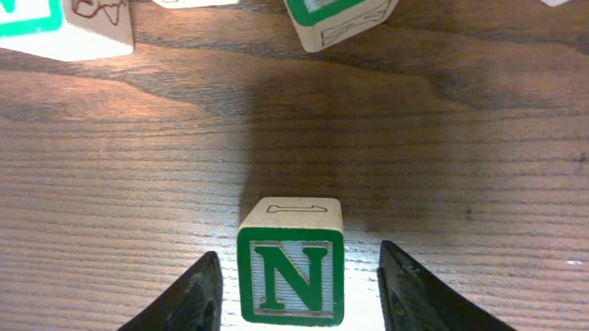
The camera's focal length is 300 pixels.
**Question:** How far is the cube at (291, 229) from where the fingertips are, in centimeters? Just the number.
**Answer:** 2

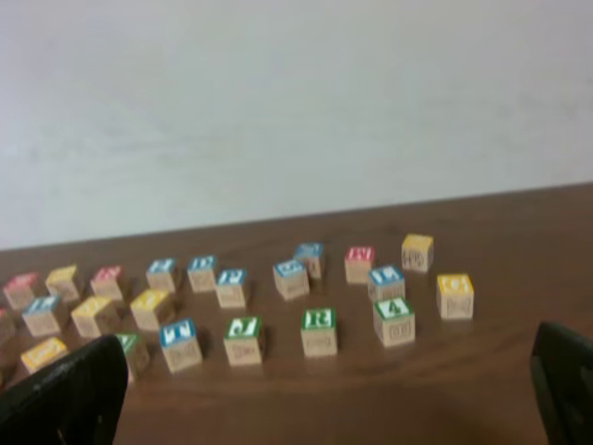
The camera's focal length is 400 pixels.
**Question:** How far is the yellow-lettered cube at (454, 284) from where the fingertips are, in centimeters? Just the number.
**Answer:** 32

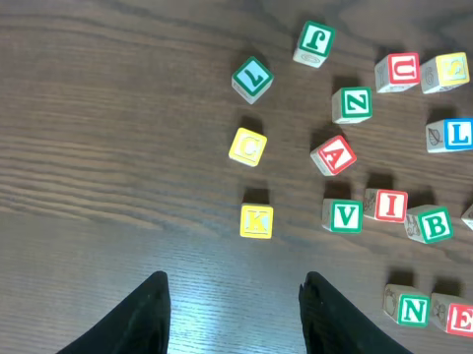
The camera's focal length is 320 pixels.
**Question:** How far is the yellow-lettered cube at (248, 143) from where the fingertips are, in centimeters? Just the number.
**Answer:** 22

